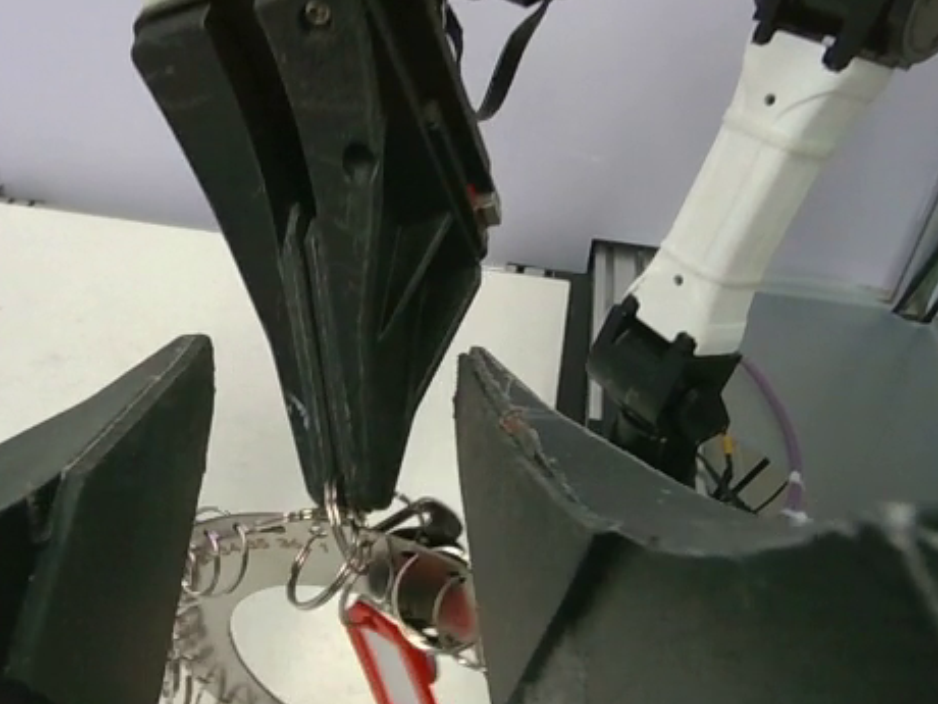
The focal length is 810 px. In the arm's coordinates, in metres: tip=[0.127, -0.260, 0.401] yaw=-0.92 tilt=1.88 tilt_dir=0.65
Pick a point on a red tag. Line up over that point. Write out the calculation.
Red tag: at (398, 670)
Going straight down, the gripper lands at: (342, 557)
Error right in the picture ≈ 0.013 m
Error up in the picture ≈ -0.010 m
Picture right, in the arm's axes = (cos(yaw), sin(yaw)) = (cos(-0.92), sin(-0.92)) = (0.606, -0.796)
Picture up, in the arm's axes = (-sin(yaw), cos(yaw)) = (0.796, 0.606)
Move = error right * picture right + error up * picture up = 0.013 * (0.606, -0.796) + (-0.010) * (0.796, 0.606) = (0.000, -0.016) m
Target = tip + move = (0.127, -0.260) + (0.000, -0.016) = (0.127, -0.276) m
Length of the move = sqrt(0.000^2 + (-0.016)^2) = 0.016 m
Lined up already (within 0.02 m)? 0.016 < 0.02, so yes
